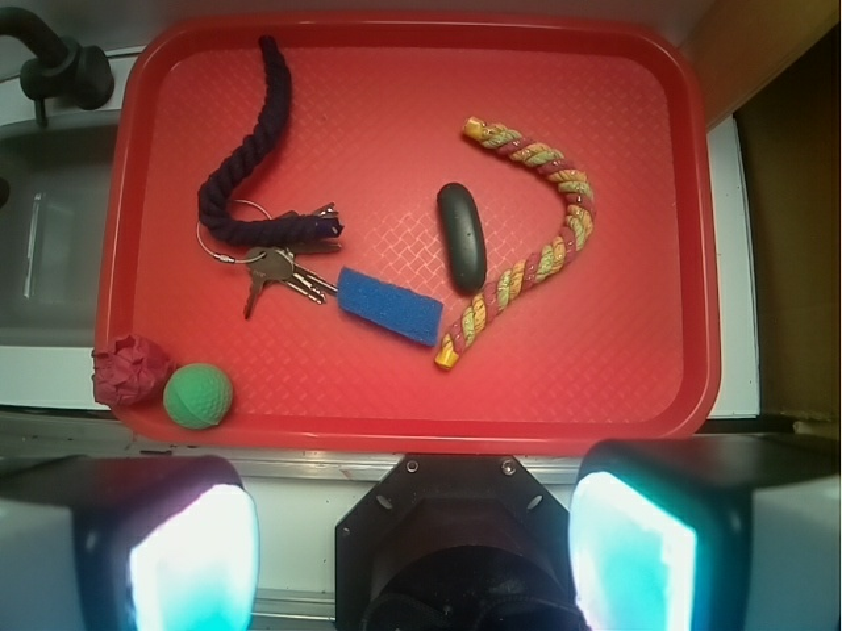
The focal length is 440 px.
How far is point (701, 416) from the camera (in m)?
0.273
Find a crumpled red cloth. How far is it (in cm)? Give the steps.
Location: (129, 371)
Edges: (93, 390), (166, 353)
Size in pixels = sqrt((166 - 93)^2 + (390 - 353)^2) = 82 px
True size ≈ 4.9 cm
Depth = focal length * true size / size in pixels = 440 * 4.9 / 82 = 26.3 cm
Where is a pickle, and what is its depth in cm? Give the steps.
Location: (459, 234)
Edges: (453, 183), (474, 295)
Size in pixels = sqrt((474 - 453)^2 + (295 - 183)^2) = 114 px
True size ≈ 7.4 cm
Depth = focal length * true size / size in pixels = 440 * 7.4 / 114 = 28.6 cm
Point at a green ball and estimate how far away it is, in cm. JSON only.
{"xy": [199, 396], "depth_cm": 26.4}
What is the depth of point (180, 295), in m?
0.297
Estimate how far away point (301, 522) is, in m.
0.291
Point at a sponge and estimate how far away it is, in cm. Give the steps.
Location: (390, 304)
Edges: (337, 288), (439, 326)
Size in pixels = sqrt((439 - 337)^2 + (326 - 288)^2) = 109 px
True size ≈ 7.1 cm
Depth = focal length * true size / size in pixels = 440 * 7.1 / 109 = 28.7 cm
